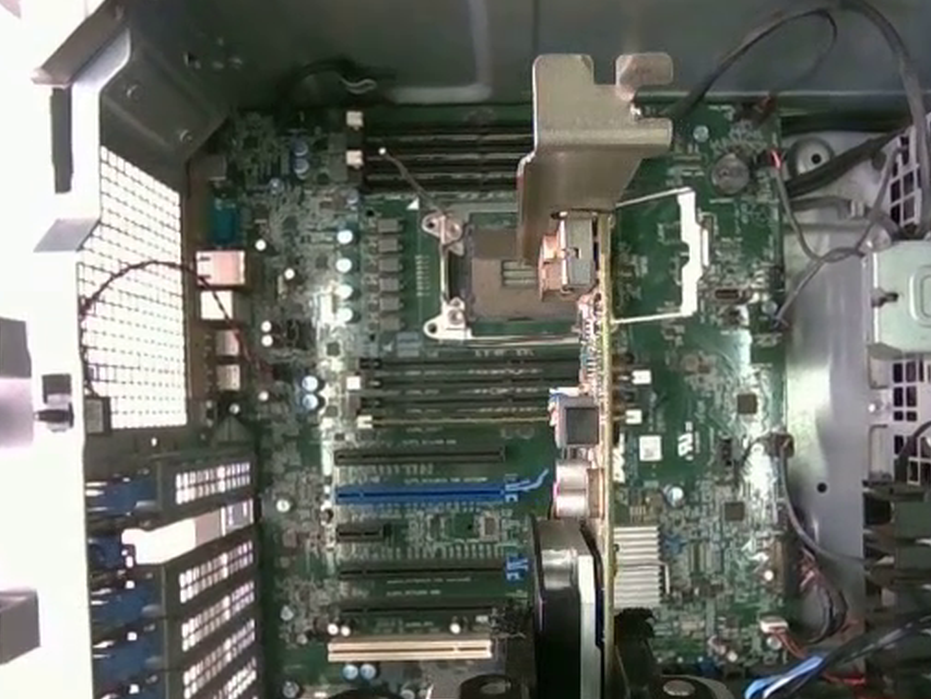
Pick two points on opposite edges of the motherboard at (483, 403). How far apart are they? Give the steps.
True span ≈ 29.0 cm
Endpoints: (241, 415), (782, 390)
Apparent span = sqrt((782 - 241)^2 + (415 - 390)^2) = 542 px
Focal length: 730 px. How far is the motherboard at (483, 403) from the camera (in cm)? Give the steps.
Depth = focal length * true span / apparent span = 730 * 29.0 / 542 = 39.1 cm
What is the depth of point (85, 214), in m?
0.251
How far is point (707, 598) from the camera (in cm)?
39.2
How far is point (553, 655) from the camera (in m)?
0.137
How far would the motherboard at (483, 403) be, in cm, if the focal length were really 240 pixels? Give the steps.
Depth = focal length * true span / apparent span = 240 * 29.0 / 542 = 12.8 cm
